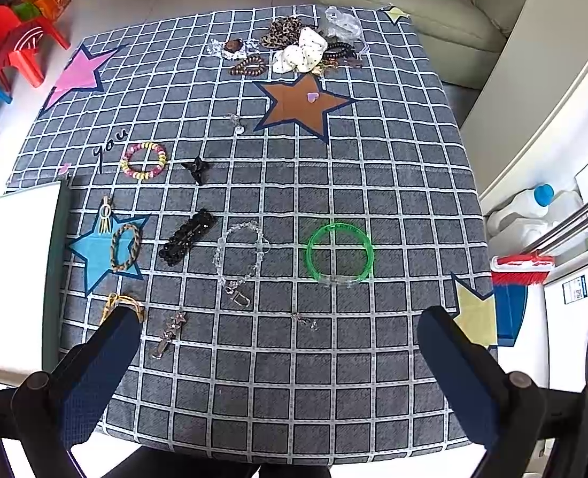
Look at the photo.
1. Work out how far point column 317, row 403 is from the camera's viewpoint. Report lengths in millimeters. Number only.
313
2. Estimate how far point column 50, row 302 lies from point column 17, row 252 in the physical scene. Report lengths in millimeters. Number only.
133
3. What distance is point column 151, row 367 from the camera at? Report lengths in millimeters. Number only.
325
